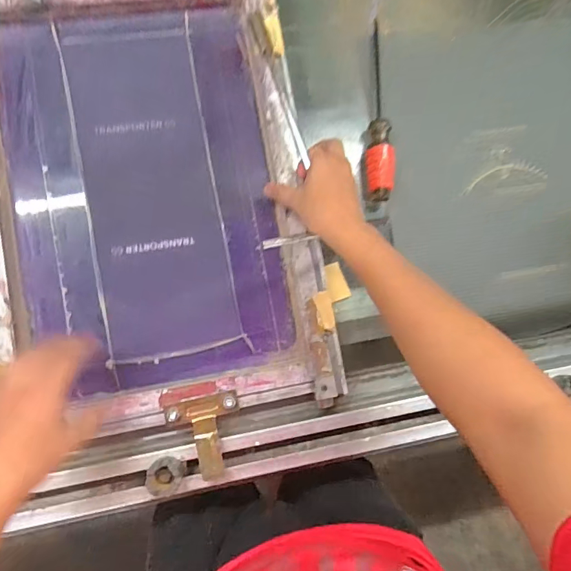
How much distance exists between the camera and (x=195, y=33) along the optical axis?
1.879 feet

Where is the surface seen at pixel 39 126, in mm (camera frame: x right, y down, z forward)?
(-296, -191, 540)

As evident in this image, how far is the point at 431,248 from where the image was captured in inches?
24.28

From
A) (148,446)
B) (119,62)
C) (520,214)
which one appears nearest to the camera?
(148,446)

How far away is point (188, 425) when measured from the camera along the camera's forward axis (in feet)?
1.673

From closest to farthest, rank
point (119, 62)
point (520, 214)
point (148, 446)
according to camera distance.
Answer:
point (148, 446) < point (119, 62) < point (520, 214)

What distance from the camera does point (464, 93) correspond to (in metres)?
0.630

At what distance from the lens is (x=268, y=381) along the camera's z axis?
0.531 meters

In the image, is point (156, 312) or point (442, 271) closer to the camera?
point (156, 312)

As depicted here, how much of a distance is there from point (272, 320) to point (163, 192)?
21.0cm

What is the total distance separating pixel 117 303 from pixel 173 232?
109 millimetres

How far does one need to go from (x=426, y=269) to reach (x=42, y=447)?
48.7cm

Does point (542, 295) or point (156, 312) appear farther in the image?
point (542, 295)

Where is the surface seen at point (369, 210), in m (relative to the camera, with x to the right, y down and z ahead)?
(0.115, -0.103, 0.617)

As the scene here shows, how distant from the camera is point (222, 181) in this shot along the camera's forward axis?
567 mm

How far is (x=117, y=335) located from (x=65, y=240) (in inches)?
5.10

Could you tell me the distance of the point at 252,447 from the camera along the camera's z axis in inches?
20.69

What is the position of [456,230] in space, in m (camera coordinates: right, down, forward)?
(0.234, -0.076, 0.617)

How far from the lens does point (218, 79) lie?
576 millimetres

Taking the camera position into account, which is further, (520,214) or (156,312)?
(520,214)

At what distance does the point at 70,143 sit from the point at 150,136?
9.6 cm

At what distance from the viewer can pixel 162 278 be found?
55.4 centimetres

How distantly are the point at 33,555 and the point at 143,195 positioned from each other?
3.741ft
